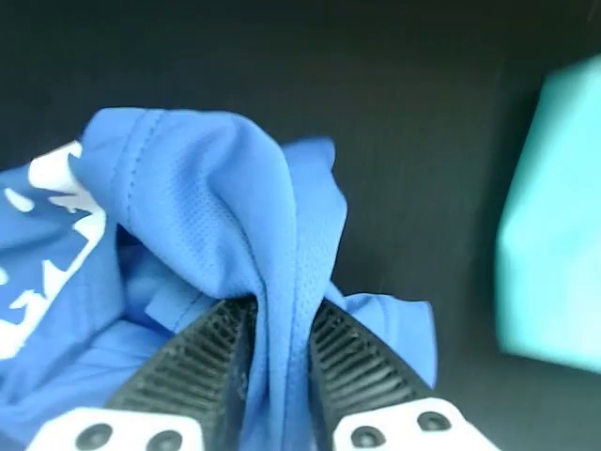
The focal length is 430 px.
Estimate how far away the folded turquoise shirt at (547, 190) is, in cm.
20.7
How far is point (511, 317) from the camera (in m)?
0.194
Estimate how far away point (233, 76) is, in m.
0.226
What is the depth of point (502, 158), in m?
0.221
